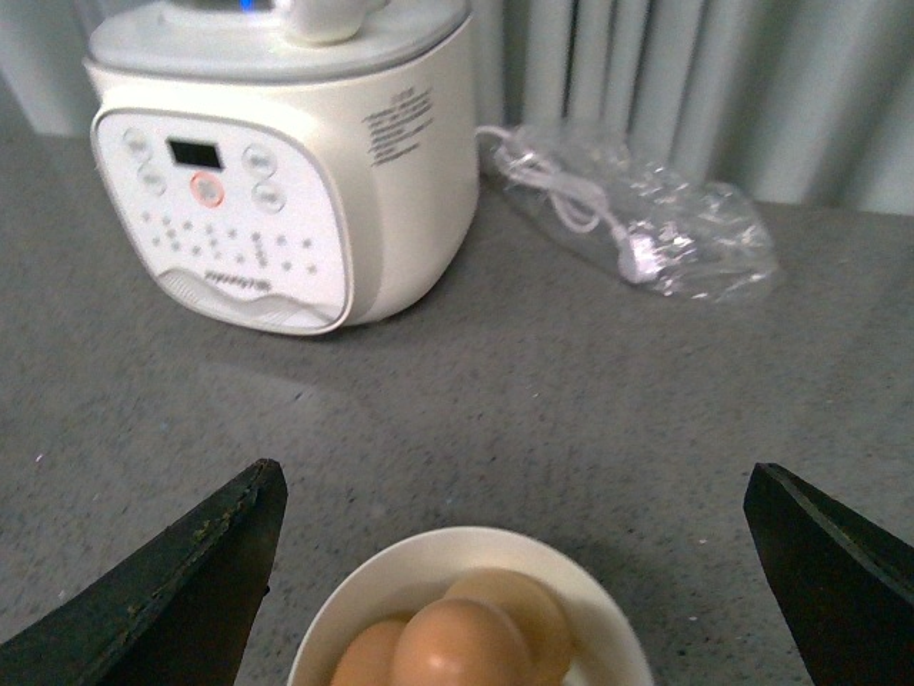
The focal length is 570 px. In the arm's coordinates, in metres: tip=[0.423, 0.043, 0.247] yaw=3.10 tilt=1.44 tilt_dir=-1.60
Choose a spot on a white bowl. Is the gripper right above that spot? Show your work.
White bowl: at (407, 575)
Spot straight below the gripper: (503, 680)
Gap right in the picture: about -0.033 m
Gap up in the picture: about 0.053 m
Picture right, in the arm's axes = (cos(yaw), sin(yaw)) = (cos(3.10), sin(3.10)) = (-0.999, 0.042)
Picture up, in the arm's axes = (-sin(yaw), cos(yaw)) = (-0.042, -0.999)
Move = gap right * picture right + gap up * picture up = -0.033 * (-0.999, 0.042) + 0.053 * (-0.042, -0.999) = (0.031, -0.054) m
Goal = tip + move = (0.423, 0.043) + (0.031, -0.054) = (0.454, -0.011) m
Length of the move = sqrt(0.031^2 + (-0.054)^2) = 0.062 m
Lined up (within 0.02 m)? 0.062 >= 0.02, so no
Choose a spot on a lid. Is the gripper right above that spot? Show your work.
Lid: at (243, 27)
Spot straight below the gripper: (503, 680)
Gap right in the picture: about -0.117 m
Gap up in the picture: about 0.260 m
Picture right, in the arm's axes = (cos(yaw), sin(yaw)) = (cos(3.10), sin(3.10)) = (-0.999, 0.042)
Picture up, in the arm's axes = (-sin(yaw), cos(yaw)) = (-0.042, -0.999)
Move = gap right * picture right + gap up * picture up = -0.117 * (-0.999, 0.042) + 0.260 * (-0.042, -0.999) = (0.106, -0.265) m
Goal = tip + move = (0.423, 0.043) + (0.106, -0.265) = (0.529, -0.222) m
Length of the move = sqrt(0.106^2 + (-0.265)^2) = 0.285 m
Lined up (within 0.02 m)? 0.285 >= 0.02, so no
